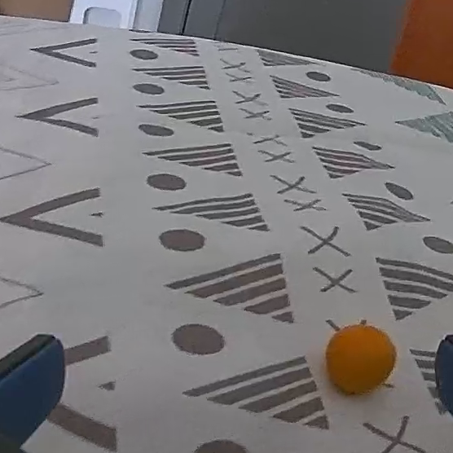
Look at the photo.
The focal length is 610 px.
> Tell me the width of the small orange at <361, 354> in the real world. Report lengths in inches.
Something like 1.0 inches.
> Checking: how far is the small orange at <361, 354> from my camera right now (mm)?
Roughly 206 millimeters from the viewpoint.
